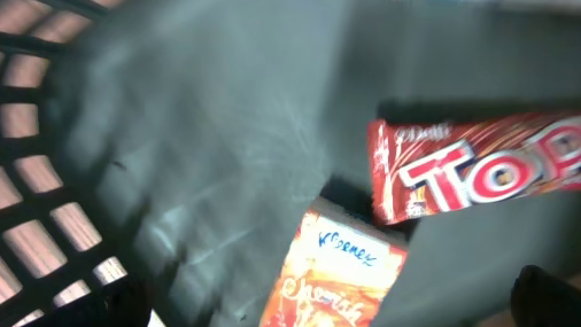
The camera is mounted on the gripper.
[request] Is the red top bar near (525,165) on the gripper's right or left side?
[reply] Right.
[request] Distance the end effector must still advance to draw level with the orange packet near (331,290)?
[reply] 6 cm.
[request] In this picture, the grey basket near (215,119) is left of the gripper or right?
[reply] Left.
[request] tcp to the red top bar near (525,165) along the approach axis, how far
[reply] 8 cm.
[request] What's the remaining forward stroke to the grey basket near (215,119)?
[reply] 12 cm.
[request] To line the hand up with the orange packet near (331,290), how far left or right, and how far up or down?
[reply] 0 cm right, 7 cm down.
